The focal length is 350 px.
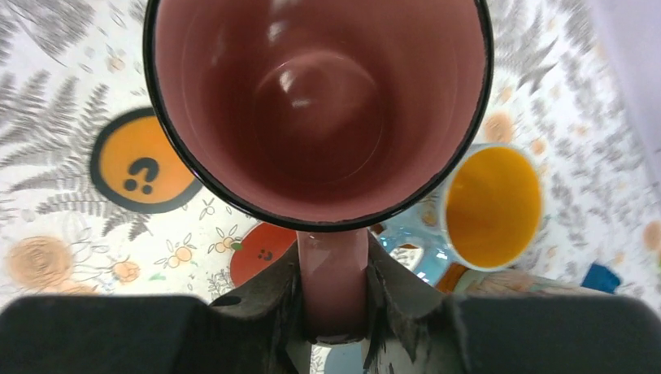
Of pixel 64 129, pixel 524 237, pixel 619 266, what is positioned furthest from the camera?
pixel 619 266

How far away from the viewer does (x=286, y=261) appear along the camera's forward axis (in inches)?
4.05

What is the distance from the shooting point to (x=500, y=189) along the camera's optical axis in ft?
0.84

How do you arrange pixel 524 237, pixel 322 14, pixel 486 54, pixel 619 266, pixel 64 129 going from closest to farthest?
pixel 486 54, pixel 322 14, pixel 524 237, pixel 64 129, pixel 619 266

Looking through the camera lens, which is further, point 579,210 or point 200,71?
point 579,210

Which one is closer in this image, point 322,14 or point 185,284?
point 322,14

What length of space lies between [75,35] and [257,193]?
259 millimetres

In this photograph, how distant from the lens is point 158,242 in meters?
0.29

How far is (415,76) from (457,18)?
0.03 metres

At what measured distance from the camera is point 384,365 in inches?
3.11

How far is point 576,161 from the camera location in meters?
0.41

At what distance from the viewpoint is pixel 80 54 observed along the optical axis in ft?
0.86

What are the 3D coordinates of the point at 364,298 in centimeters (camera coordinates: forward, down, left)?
(10.4, 3.3, -1.0)

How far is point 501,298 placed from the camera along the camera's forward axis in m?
0.03

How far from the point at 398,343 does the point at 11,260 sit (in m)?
0.32

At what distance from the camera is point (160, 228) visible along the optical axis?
0.29m

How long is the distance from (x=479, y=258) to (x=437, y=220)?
0.151ft

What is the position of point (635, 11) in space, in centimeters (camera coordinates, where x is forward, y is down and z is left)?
(38.2, -19.5, -33.9)

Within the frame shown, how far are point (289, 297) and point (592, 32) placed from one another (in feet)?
1.64

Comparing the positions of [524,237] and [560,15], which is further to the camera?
[560,15]

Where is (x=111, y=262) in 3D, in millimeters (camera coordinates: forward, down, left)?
(277, 59, 172)

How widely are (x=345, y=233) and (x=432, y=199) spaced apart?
14.3 centimetres

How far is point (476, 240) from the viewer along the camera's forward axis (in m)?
0.26
